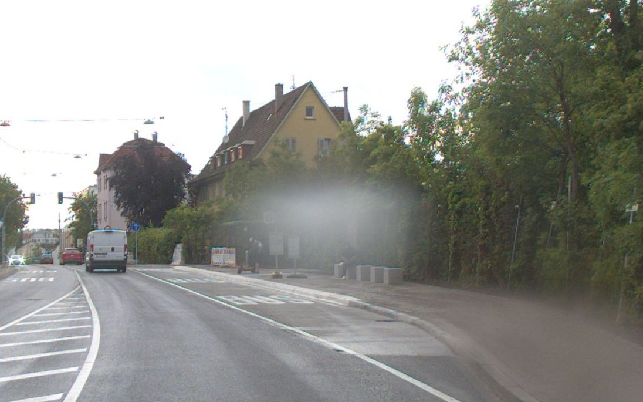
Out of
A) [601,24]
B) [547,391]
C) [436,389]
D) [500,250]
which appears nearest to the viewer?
[547,391]

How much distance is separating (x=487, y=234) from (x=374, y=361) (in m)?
15.4

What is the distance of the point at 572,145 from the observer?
24.1 m

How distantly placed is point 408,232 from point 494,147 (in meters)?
11.0

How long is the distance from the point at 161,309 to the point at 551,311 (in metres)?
8.76

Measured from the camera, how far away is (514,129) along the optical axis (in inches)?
908

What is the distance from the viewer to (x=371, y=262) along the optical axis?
1556 inches

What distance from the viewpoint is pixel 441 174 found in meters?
30.8

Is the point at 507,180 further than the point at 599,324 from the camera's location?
Yes

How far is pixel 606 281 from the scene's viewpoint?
16.5 metres

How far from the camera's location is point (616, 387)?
9.15 metres

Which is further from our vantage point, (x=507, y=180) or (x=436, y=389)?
(x=507, y=180)

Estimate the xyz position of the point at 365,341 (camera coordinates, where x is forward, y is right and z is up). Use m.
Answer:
(14.87, 0.68, -2.10)

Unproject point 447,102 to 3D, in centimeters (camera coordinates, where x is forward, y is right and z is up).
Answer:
(3076, 398, 299)

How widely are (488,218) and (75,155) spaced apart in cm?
3890

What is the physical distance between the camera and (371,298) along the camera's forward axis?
24.4 metres

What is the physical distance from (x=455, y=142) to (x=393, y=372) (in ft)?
56.1

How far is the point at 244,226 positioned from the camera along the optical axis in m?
57.1

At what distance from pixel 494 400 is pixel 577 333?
547cm

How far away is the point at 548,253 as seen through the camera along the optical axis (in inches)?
863

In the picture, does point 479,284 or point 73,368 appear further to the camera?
point 479,284

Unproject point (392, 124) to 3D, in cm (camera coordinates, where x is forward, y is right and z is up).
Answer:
(3502, 256, 267)

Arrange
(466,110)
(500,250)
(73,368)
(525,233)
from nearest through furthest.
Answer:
(73,368) < (525,233) < (500,250) < (466,110)
